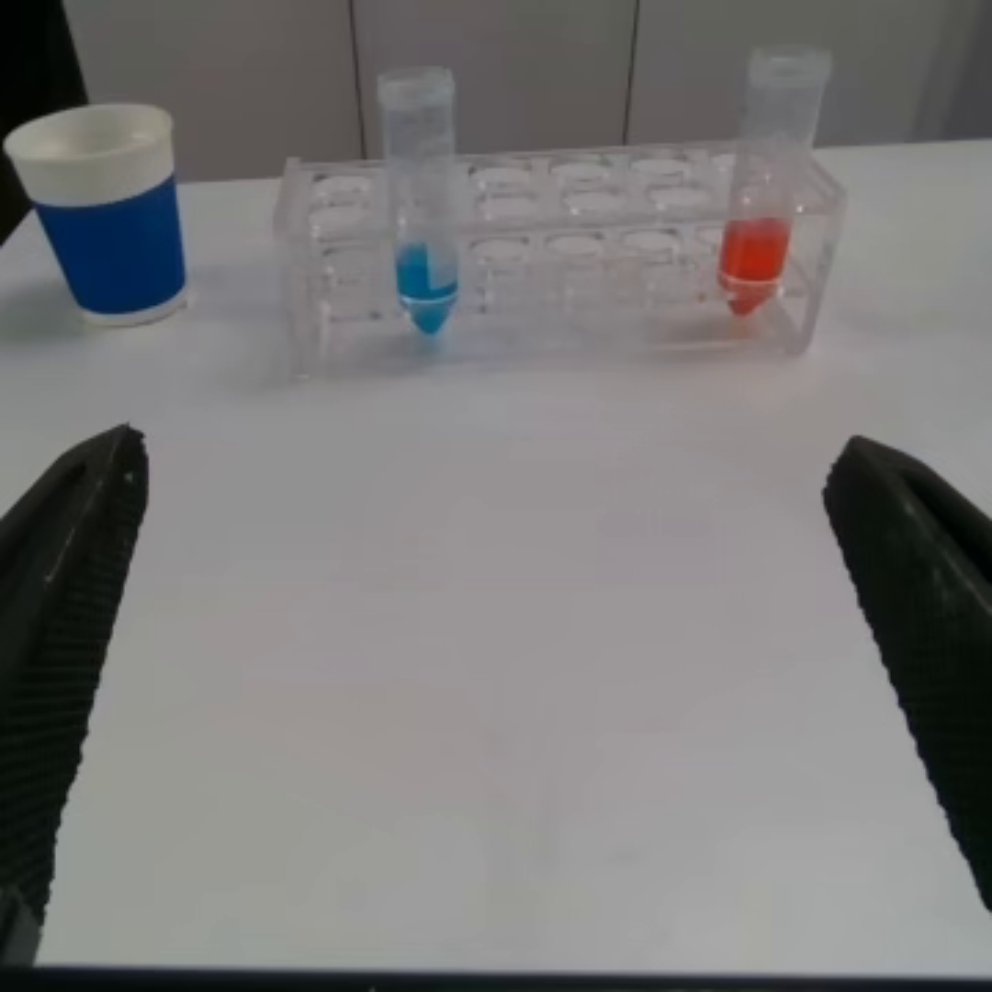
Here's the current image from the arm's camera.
Grasp planning: width of the blue-sleeved paper cup at [97, 180]? Reply in plain English. -> The real-world width of the blue-sleeved paper cup at [97, 180] is close to 6.3 cm.
Along whichever side is longest, how long is the blue-sleeved paper cup at [97, 180]? Reply in plain English. -> Along its longest axis, the blue-sleeved paper cup at [97, 180] measures 10.6 cm.
Give me the range from the camera to the blue-sleeved paper cup at [97, 180]. Reply in plain English. -> Looking through the camera, the blue-sleeved paper cup at [97, 180] is about 40.5 cm away.
